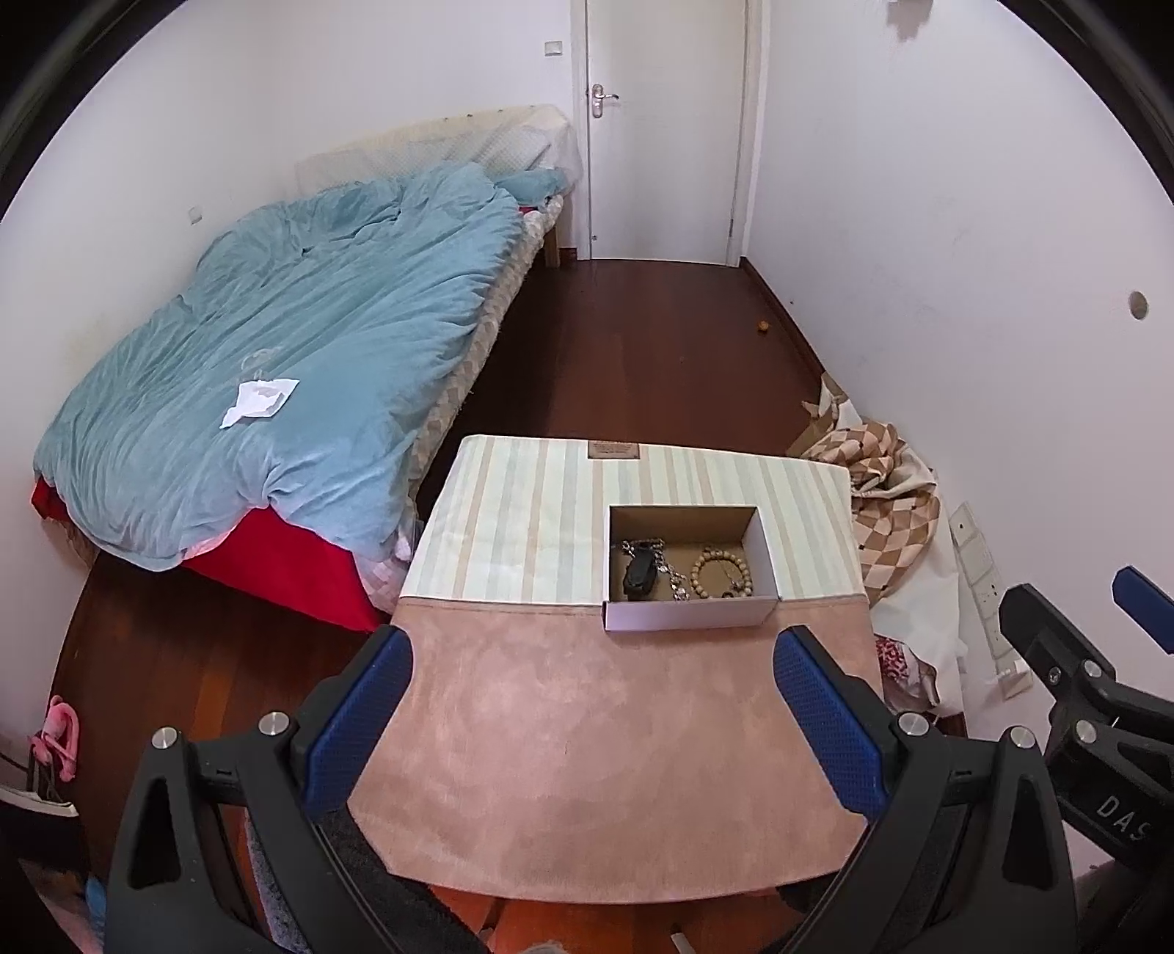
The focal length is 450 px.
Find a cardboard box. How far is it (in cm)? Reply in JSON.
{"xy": [687, 531], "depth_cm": 52.7}
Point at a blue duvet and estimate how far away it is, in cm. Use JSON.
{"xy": [356, 289], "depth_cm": 80.8}
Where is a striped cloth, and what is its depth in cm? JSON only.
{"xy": [519, 518], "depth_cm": 57.4}
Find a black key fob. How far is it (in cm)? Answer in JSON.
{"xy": [642, 571], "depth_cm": 45.9}
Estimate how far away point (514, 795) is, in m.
0.36
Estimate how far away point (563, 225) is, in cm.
216.2
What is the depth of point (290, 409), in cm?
48.8
